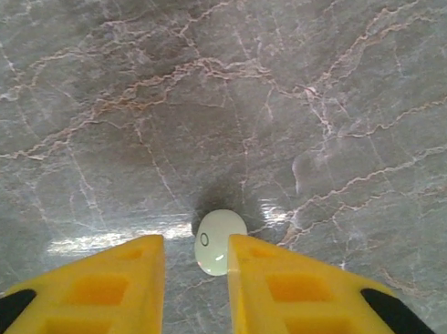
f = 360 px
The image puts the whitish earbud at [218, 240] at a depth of 10.9 centimeters.
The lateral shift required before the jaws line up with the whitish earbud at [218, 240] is 0.6 centimeters right.
